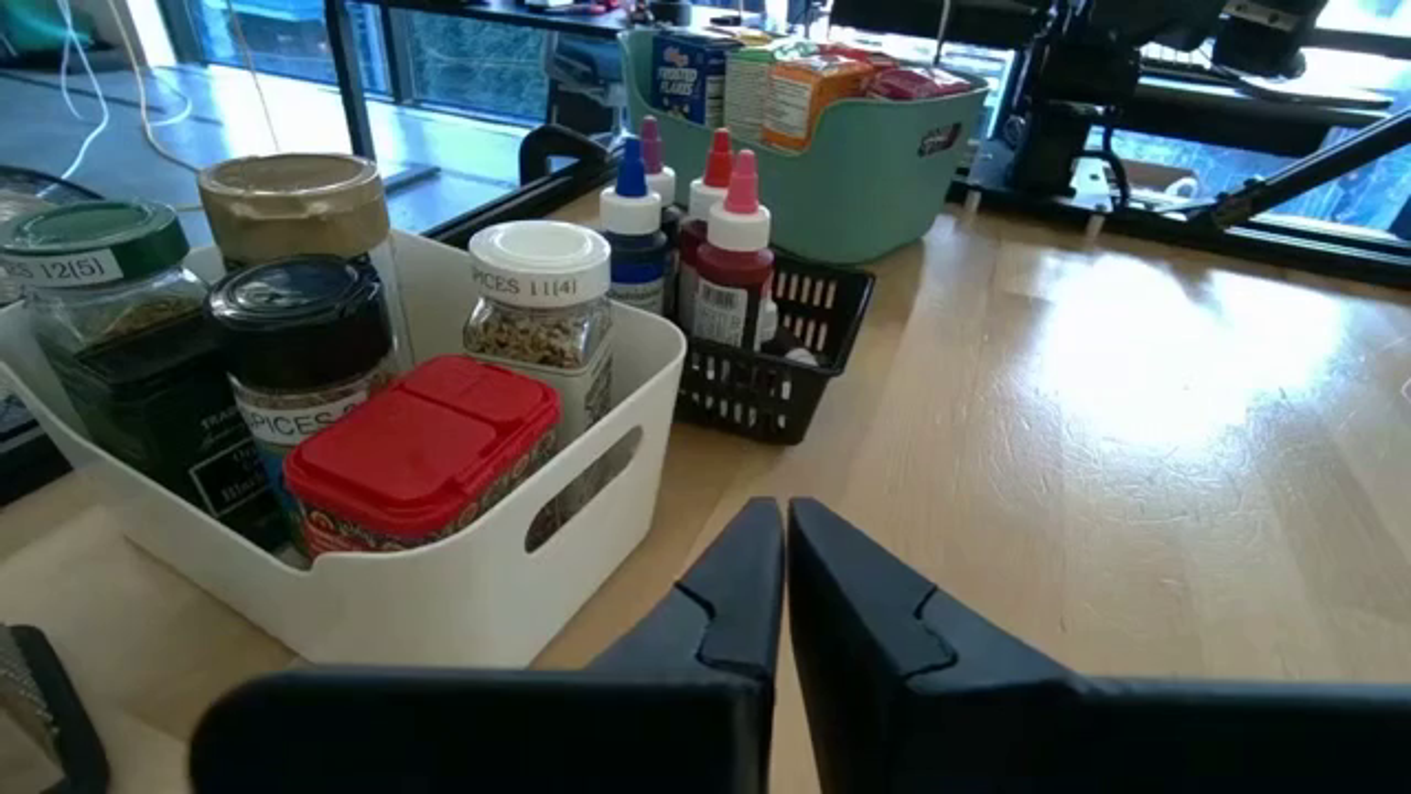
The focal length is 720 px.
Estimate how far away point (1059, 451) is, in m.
0.34
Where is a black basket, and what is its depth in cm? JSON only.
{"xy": [752, 393], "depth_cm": 32.4}
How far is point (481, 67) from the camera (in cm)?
348.7
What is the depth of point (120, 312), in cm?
21.9
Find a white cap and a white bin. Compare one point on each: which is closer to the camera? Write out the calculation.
White cap: at (541, 267), depth ≈ 21.6 cm
White bin: at (457, 603), depth ≈ 18.2 cm
Depths: 18.2 < 21.6
Closer to the camera: white bin
